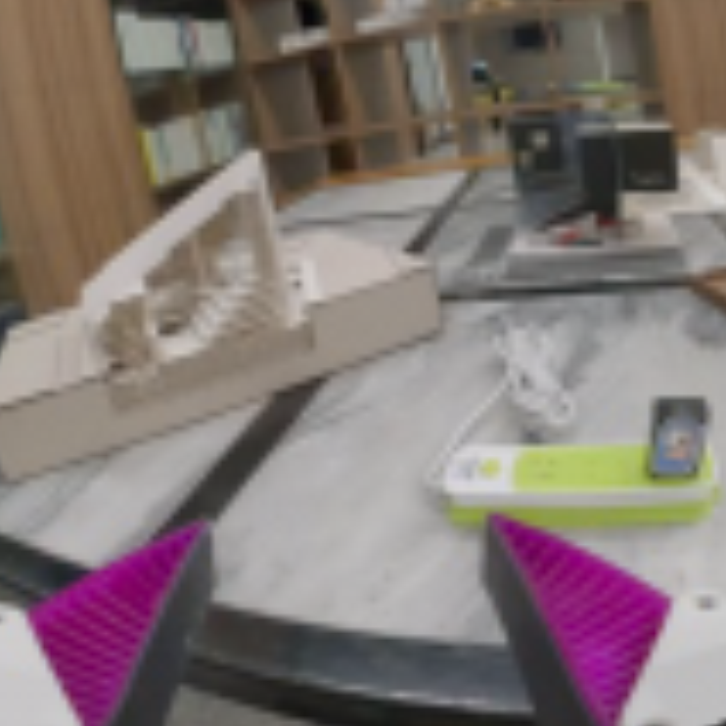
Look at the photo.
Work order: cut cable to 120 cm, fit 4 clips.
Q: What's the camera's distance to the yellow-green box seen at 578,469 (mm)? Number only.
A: 403
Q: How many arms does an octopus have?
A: An octopus has eight arms.
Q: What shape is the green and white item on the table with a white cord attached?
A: It is a long rectangular block.
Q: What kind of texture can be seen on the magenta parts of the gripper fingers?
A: Parallel ridges
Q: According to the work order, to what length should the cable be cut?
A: 120 cm
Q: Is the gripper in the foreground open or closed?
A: It is open.
